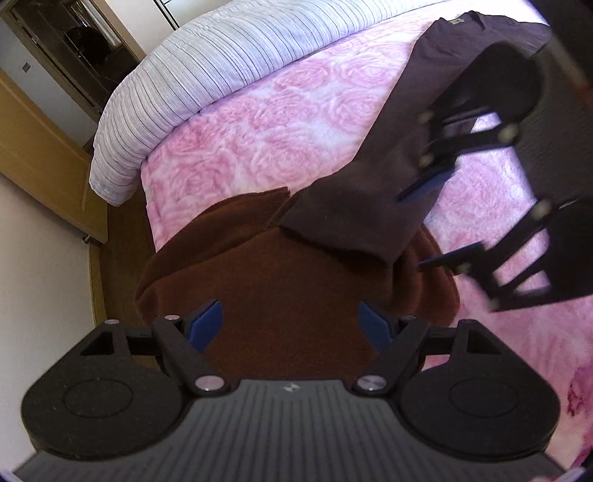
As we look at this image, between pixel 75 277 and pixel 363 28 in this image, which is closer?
pixel 363 28

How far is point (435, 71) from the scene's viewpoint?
0.369 meters

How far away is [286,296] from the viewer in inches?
9.06

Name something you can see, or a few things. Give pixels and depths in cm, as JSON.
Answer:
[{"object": "rust-brown folded knit garment", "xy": [281, 296], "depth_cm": 23.1}, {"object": "pink rose-patterned fleece cover", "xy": [259, 122], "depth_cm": 44.9}, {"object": "pale grey striped quilt", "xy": [230, 63], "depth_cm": 46.6}]

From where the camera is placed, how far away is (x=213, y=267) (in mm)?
272

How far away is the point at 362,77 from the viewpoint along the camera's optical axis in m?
0.429

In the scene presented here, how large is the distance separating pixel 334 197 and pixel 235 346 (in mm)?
165

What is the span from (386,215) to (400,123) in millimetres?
171

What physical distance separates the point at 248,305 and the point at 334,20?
620 millimetres

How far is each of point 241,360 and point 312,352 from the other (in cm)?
6.1

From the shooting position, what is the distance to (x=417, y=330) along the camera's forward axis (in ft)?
0.292

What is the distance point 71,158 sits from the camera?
145.0 centimetres

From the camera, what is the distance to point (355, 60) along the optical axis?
459mm

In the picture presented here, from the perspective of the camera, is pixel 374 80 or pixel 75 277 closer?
pixel 374 80

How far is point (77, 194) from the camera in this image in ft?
4.288

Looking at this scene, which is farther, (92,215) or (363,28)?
(92,215)

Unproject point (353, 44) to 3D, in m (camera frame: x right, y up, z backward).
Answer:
(0.133, 0.450, -0.490)

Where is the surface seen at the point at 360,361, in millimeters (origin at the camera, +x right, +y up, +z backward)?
(49, -88, -189)
